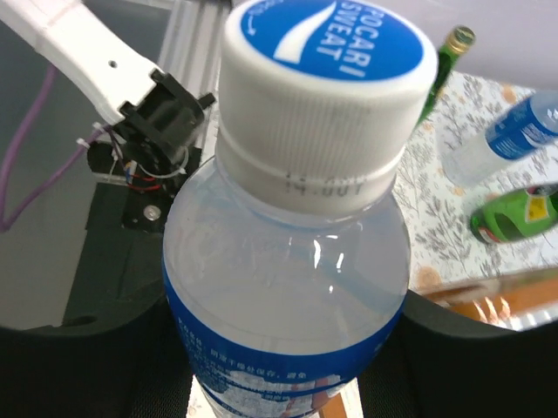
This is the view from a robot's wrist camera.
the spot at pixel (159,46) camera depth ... 0.53 m
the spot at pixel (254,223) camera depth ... 0.06 m
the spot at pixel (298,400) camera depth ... 0.08 m
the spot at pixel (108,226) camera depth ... 0.43 m
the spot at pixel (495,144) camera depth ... 0.44 m
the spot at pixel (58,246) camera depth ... 0.41 m
